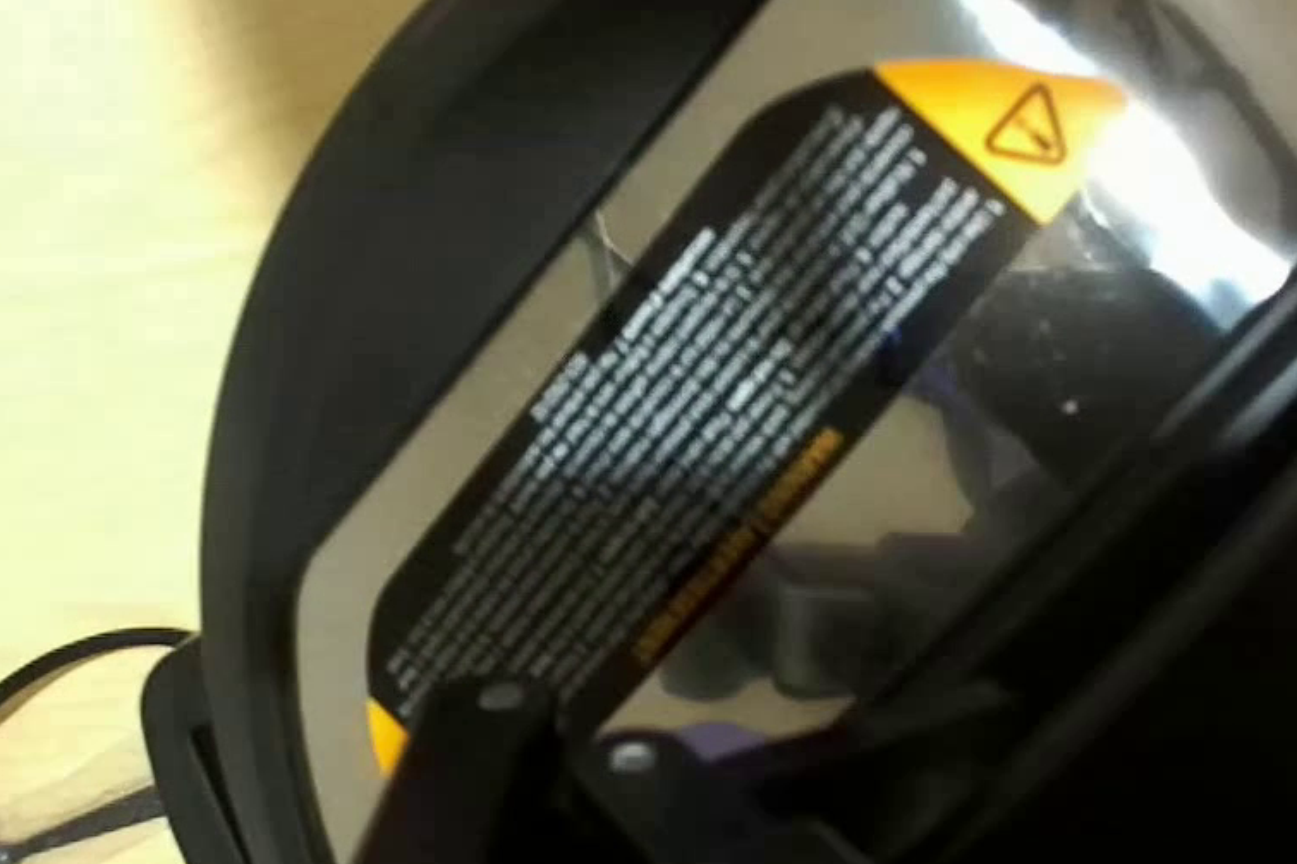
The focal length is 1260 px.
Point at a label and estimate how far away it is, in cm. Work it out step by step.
Pixel: (882, 188)
Edge pixels: (615, 292), (825, 475)
Size in the image = √((825 - 615)² + (475 - 292)²) = 279 px
Physical size ≈ 3.5 cm
Distance = focal length · physical size / size in the image = 1260 · 3.5 / 279 = 15.8 cm
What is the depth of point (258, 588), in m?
0.189
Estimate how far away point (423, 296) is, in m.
0.171
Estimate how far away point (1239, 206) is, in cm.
13.4
